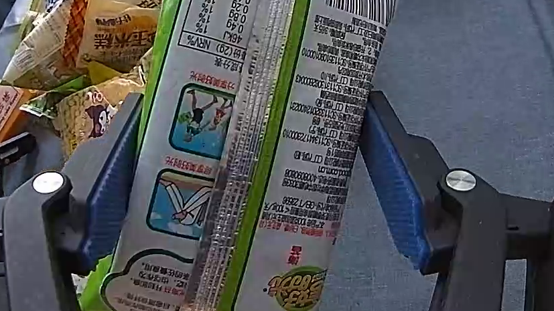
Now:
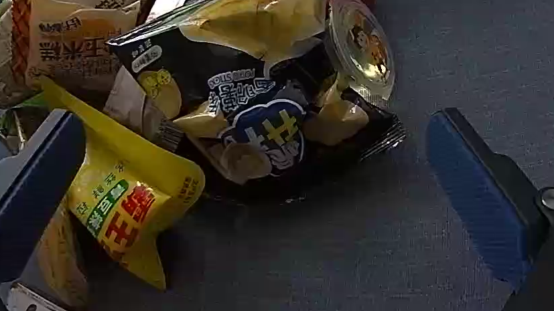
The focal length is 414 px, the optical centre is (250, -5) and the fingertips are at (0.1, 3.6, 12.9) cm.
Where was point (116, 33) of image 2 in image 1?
[158, 27]
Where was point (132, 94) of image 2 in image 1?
[177, 80]
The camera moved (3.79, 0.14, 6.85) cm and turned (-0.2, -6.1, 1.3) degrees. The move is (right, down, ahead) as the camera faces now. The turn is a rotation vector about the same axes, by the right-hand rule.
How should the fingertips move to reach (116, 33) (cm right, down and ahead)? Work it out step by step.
Same point in image 1: (158, 27)
Lens distortion: small
With the camera's turn undone = (158, 27) rotated by (0.2, 6.1, -1.3) degrees = (204, 27)
Parallax in x = 204 − 116 = 88 px
Pixels from centre = 204 − 250 = -46 px
Depth = (focal length × move right − pixels from centre × move ahead) ÷ parallax = (414 × 3.79 − (-46) × 6.85) ÷ 88 = (1569.06 − (-315.1)) ÷ 88 = 1884.16 ÷ 88 = 21.4 cm
Right of the camera ≈ -7.2 cm
Down from the camera ≈ 2.0 cm
From the fingertips = (right, down, depth) − fingertips = (-7.2, 2.0, 21.4) − (0.1, 3.6, 12.9) = (-7.3, -1.6, 8.5) cm
Would the fingertips close on that exact spot? no
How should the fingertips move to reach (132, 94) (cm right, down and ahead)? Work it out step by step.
Same point in image 1: (177, 80)
Lens distortion: small
With the camera's turn undone = (177, 80) rotated by (0.2, 6.1, -1.3) degrees = (224, 79)
Parallax in x = 224 − 132 = 92 px
Pixels from centre = 224 − 250 = -26 px
Depth = (focal length × move right − pixels from centre × move ahead) ÷ parallax = (414 × 3.79 − (-26) × 6.85) ÷ 92 = (1569.06 − (-178.1)) ÷ 92 = 1747.16 ÷ 92 = 19.0 cm
Right of the camera ≈ -5.7 cm
Down from the camera ≈ 4.8 cm
From the fingertips = (right, down, depth) − fingertips = (-5.7, 4.8, 19.0) − (0.1, 3.6, 12.9) = (-5.8, 1.2, 6.1) cm
Would the fingertips close on that exact spot? no
